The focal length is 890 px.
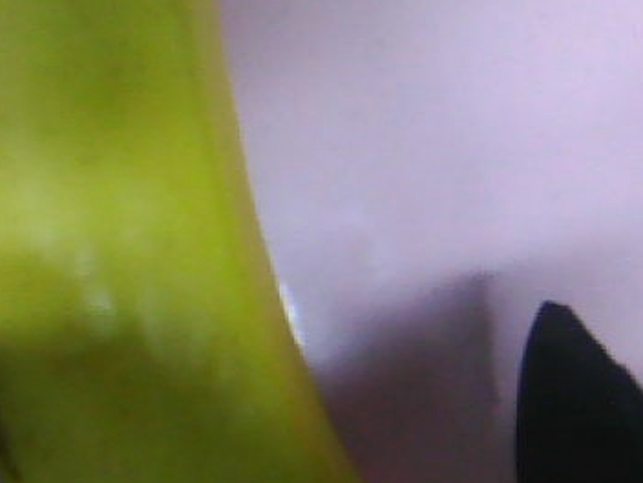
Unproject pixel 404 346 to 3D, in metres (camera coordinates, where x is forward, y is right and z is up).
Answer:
(0.143, 0.013, -0.016)

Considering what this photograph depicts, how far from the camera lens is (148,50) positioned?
3.63 inches

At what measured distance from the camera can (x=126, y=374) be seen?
0.09 metres

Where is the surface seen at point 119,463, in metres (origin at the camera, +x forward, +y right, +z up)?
(0.093, -0.021, -0.023)

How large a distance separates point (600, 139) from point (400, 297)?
0.138ft

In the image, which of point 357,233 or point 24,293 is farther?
point 357,233

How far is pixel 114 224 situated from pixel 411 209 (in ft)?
0.21

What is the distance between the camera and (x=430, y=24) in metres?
0.14

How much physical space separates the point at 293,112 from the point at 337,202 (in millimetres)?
16

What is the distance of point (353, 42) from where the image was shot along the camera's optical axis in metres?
0.14

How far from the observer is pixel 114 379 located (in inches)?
3.61

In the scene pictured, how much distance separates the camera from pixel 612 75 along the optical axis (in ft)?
0.49

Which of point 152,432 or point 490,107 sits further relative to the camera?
point 490,107

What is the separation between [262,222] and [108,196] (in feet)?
0.16

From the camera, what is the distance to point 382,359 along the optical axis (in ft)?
0.47

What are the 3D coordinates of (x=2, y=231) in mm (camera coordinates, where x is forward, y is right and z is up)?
(90, -33, 1)

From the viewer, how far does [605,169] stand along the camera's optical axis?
5.91 inches

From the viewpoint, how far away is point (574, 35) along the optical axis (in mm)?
148

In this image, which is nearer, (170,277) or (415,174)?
(170,277)

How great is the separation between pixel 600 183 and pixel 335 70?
0.05 meters

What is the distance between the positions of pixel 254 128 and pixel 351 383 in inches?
1.66
